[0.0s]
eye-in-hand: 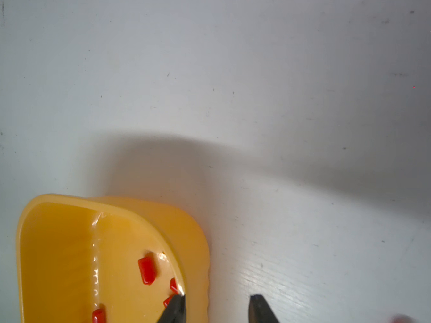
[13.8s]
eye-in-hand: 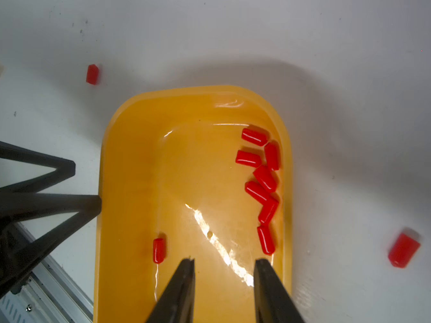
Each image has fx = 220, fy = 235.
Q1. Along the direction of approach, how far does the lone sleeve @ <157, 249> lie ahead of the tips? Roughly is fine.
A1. Roughly 4 inches.

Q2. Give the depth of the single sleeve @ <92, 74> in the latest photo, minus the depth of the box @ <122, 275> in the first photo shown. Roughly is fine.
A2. 2 inches.

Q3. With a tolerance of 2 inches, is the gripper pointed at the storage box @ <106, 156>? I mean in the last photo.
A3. No.

